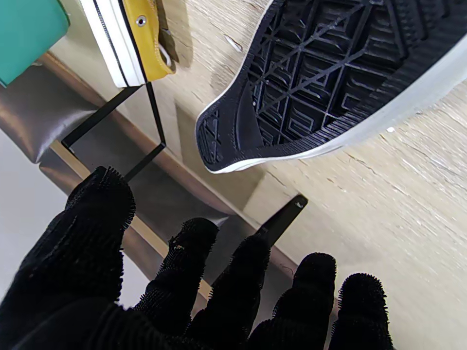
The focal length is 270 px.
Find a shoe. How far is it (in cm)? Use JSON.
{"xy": [122, 21], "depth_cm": 21.5}
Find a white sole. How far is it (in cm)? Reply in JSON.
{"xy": [127, 71], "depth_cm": 25.9}
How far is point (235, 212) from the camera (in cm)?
54.5
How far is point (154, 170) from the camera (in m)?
0.564
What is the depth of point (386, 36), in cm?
9.0
